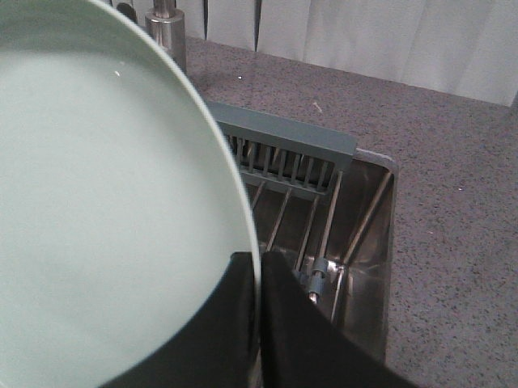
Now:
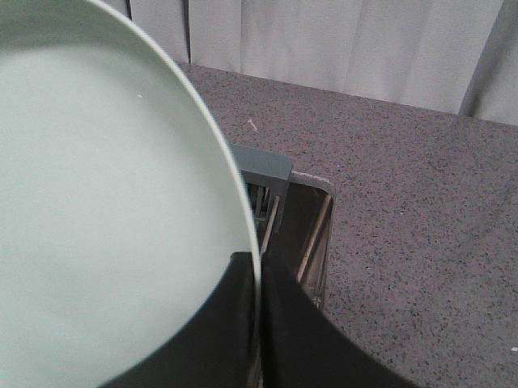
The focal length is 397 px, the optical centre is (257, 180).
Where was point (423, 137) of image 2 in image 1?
[478, 125]
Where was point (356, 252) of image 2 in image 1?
[420, 219]
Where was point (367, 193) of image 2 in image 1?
[428, 170]
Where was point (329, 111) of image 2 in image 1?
[387, 99]
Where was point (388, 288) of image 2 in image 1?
[450, 249]
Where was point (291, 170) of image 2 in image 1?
[356, 148]
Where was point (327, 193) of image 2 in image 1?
[388, 170]
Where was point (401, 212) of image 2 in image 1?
[459, 188]
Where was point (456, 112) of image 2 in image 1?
[509, 104]
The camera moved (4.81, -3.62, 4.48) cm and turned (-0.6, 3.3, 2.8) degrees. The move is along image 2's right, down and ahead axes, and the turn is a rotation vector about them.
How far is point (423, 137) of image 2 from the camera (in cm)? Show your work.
Same point in image 1: (478, 125)
Lens distortion: small
With the camera's turn undone = (478, 125) rotated by (0.6, -3.3, -2.8) degrees = (446, 113)
Disparity in y = 113 - 137 = -24 px
Pixels from centre = 113 - 180 = -67 px
Depth = (focal length * move down - pixels from centre * move ahead) / disparity = (397 * (-3.62) - (-67) * 4.48) / (-24) = (-1437.14 - (-300.16)) / (-24) = -1136.98 / (-24) = 47.4 cm
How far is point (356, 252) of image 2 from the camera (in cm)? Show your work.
Same point in image 1: (420, 219)
Lens distortion: small
With the camera's turn undone = (420, 219) rotated by (0.6, -3.3, -2.8) degrees = (395, 207)
Disparity in y = 207 - 252 = -45 px
Pixels from centre = 207 - 180 = 27 px
Depth = (focal length * move down - pixels from centre * move ahead) / disparity = (397 * (-3.62) - 27 * 4.48) / (-45) = (-1437.14 - 120.96) / (-45) = -1558.1 / (-45) = 34.6 cm
